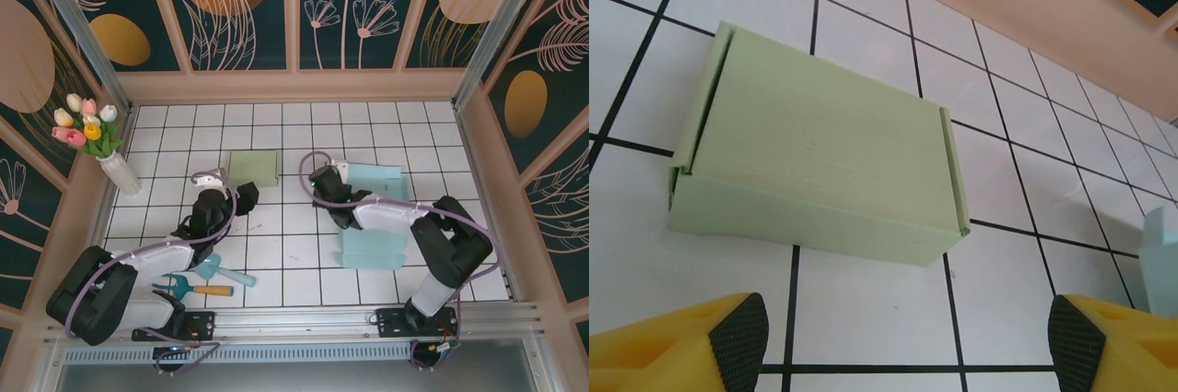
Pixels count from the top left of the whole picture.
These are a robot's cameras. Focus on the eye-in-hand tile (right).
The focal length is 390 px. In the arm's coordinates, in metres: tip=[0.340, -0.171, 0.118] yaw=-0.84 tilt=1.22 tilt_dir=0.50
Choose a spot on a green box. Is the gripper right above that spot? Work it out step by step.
Green box: pixel (821, 173)
Going straight down, the gripper lands at: (773, 389)
Offset right in the picture ≈ -0.008 m (as if seen from straight overhead; perspective puts the point's pixel right of the landing spot)
Offset up in the picture ≈ 0.087 m
Picture right, in the arm's axes = (cos(yaw), sin(yaw)) = (cos(-0.84), sin(-0.84)) = (0.667, -0.745)
Picture up, in the arm's axes = (-sin(yaw), cos(yaw)) = (0.745, 0.667)
Move = offset right · picture right + offset up · picture up = -0.008 · (0.667, -0.745) + 0.087 · (0.745, 0.667) = (0.059, 0.064) m
Goal = tip + move = (0.340, -0.171) + (0.059, 0.064) = (0.399, -0.107) m
Distance to move = √(0.059² + 0.064²) = 0.087 m
Lined up (within 0.02 m)? 0.087 ≥ 0.02, so no
